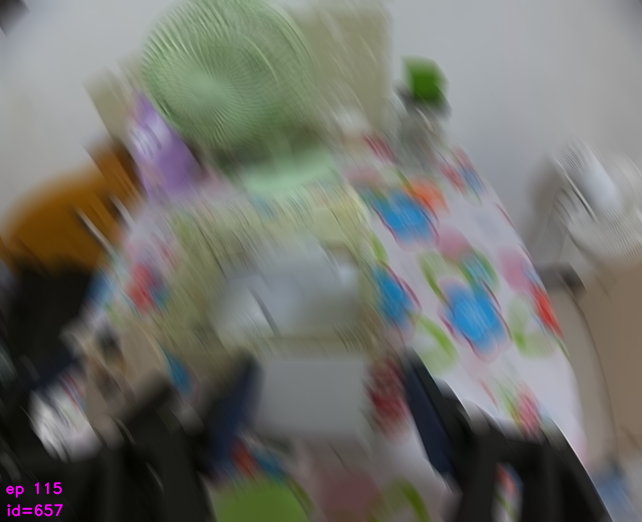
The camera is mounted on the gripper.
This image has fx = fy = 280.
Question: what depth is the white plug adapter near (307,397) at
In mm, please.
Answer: Approximately 93 millimeters

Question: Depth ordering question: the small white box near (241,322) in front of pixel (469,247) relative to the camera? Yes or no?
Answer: Yes

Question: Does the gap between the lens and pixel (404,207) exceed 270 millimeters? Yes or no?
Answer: Yes

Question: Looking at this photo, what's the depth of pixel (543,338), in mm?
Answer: Approximately 252 millimeters

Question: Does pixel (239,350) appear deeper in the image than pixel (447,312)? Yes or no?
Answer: No

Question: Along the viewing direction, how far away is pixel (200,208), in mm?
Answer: Approximately 465 millimeters

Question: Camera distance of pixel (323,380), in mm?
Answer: Approximately 96 millimeters

